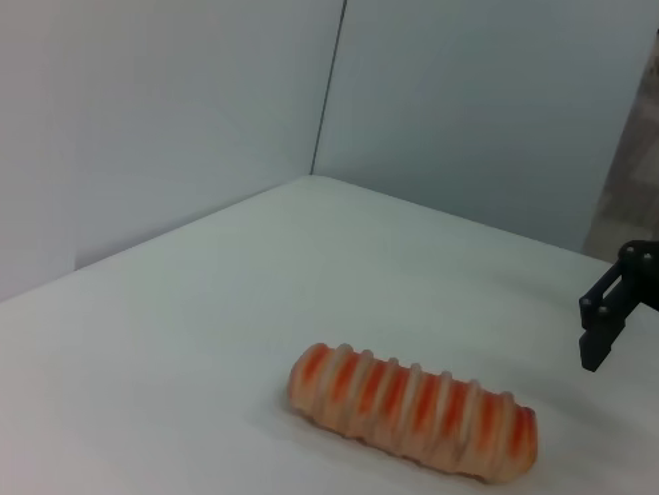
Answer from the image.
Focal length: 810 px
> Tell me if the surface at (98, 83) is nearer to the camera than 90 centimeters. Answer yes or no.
yes
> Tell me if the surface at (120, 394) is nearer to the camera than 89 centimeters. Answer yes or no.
yes
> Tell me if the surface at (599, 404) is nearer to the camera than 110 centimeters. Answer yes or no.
yes
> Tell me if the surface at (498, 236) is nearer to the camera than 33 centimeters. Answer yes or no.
no
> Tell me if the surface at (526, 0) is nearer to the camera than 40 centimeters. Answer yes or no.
no
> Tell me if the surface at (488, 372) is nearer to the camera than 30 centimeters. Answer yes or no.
no
